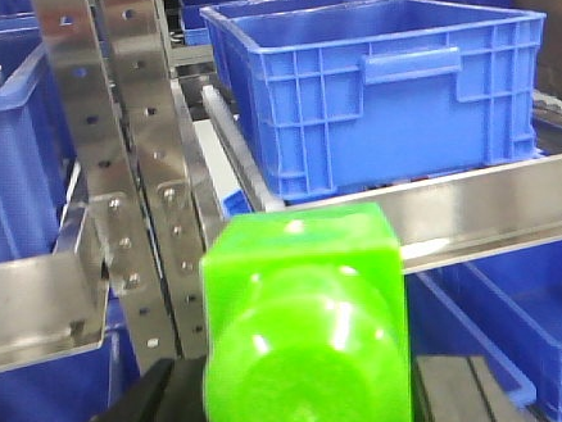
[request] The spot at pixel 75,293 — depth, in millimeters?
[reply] Approximately 595 mm.
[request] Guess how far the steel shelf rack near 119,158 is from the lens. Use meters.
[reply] Approximately 0.668 m.
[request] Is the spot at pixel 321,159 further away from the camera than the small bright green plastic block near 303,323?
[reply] Yes.
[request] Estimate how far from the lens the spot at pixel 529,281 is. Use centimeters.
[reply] Approximately 145.9 cm.
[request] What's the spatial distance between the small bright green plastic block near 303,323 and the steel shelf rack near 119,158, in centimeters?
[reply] Approximately 60.9 cm.
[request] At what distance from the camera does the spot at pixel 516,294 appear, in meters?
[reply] Approximately 1.466 m.
